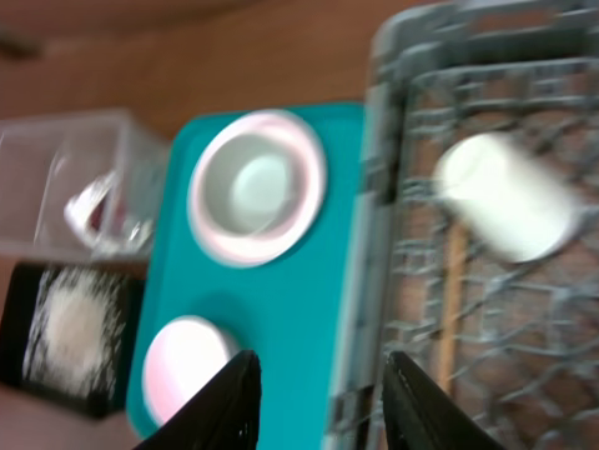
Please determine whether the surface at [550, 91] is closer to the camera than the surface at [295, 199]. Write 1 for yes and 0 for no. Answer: 1
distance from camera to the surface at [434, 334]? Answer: 36.5 centimeters
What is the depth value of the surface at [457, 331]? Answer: 35.5 centimeters
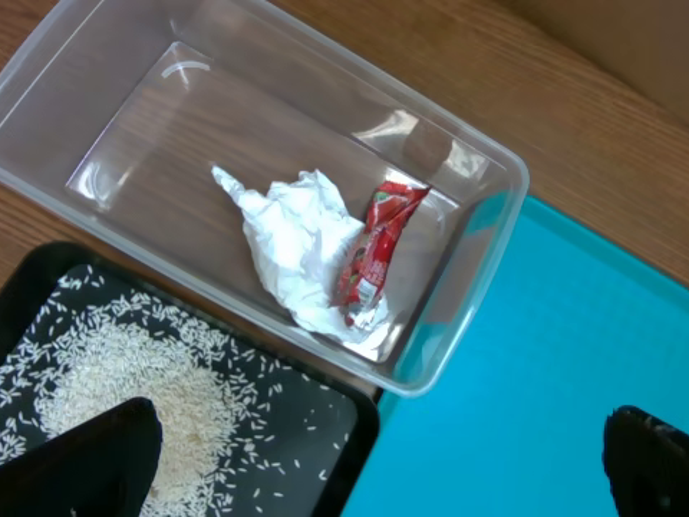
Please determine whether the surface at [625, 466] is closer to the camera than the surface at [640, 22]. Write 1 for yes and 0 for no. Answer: 1
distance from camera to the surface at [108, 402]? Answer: 35.5 centimeters
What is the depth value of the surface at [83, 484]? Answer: 7.6 centimeters
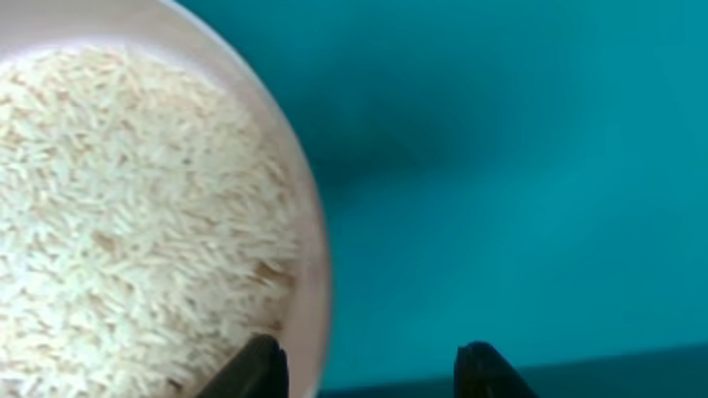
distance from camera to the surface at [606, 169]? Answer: 15.9 centimeters
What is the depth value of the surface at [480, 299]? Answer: 16.6 centimeters
